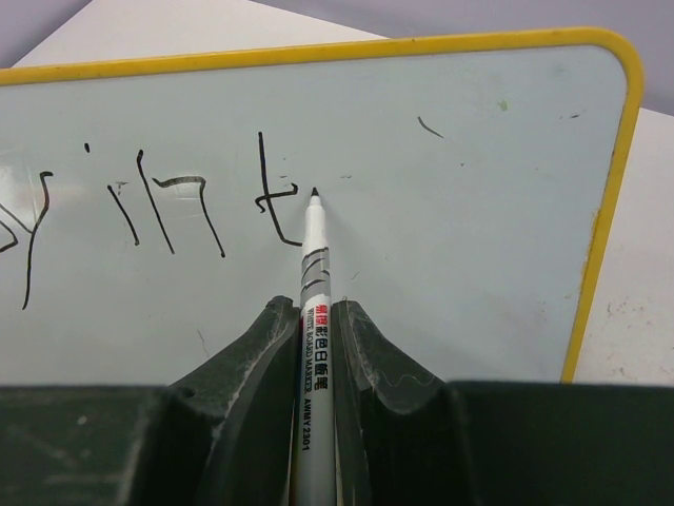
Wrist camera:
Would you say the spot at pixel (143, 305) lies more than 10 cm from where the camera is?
Yes

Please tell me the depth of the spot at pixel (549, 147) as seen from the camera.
17.8 cm

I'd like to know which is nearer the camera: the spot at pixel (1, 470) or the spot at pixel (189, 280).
The spot at pixel (1, 470)

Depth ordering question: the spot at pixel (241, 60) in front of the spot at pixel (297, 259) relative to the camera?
Yes

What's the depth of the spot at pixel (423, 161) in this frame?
18.3 cm

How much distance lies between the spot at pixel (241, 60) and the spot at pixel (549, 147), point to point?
12.2 cm

